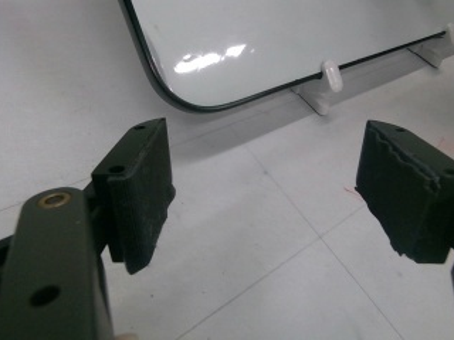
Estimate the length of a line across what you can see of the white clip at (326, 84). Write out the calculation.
Actual span ≈ 3.3 cm
Opposite edges: (308, 104), (338, 71)
Span in the image = √((338 − 308)² + (104 − 71)²) = 45 px
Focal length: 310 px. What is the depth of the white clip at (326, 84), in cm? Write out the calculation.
Depth = focal length × actual span ÷ span in the image = 310 × 3.3 ÷ 45 = 22.7 cm
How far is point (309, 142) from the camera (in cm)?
21.1
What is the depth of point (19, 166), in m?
0.156
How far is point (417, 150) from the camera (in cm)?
8.5
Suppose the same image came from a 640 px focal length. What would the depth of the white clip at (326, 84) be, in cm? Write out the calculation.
Depth = focal length × actual span ÷ span in the image = 640 × 3.3 ÷ 45 = 46.9 cm
